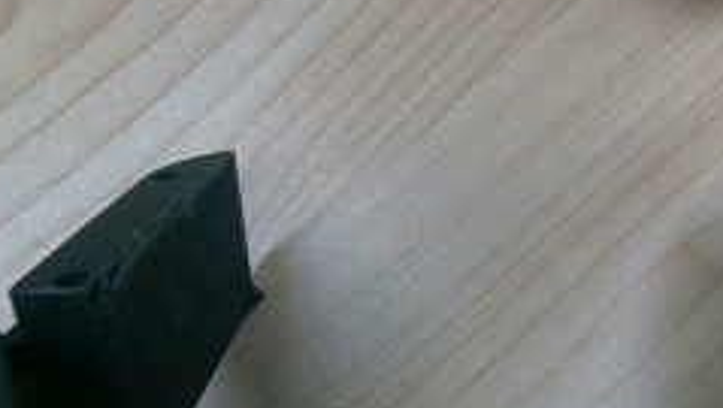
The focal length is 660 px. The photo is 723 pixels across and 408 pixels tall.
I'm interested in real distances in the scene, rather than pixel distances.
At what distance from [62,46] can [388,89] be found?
63mm

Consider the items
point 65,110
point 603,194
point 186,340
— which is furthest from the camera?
point 65,110

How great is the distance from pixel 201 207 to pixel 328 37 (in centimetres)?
5.4

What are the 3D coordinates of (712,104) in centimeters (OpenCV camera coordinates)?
(6.4, -1.8, 11.2)

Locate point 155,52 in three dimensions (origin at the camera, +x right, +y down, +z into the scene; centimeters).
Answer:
(-3.8, -2.8, 13.1)

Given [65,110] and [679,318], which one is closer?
[679,318]

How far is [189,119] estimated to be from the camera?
0.125 meters

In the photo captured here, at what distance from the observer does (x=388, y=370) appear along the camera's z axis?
0.332 feet

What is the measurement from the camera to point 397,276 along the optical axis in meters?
0.107

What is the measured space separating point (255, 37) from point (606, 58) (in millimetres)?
67

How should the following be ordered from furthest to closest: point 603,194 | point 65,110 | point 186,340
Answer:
point 65,110, point 603,194, point 186,340

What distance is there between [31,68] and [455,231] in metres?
0.086

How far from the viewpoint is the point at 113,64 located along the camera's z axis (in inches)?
5.18

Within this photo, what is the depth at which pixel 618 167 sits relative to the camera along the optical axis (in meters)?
0.109

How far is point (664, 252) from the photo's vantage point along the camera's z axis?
0.102m

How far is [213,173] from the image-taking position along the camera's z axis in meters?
0.092

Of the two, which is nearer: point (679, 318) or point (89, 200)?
point (679, 318)

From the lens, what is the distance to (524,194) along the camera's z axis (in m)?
0.110

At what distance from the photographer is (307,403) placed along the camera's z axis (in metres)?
0.101

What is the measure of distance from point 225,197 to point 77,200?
0.040 meters

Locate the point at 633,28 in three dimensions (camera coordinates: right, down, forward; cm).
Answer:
(5.2, -3.4, 12.1)

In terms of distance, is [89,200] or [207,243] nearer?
[207,243]

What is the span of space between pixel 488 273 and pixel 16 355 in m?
0.065
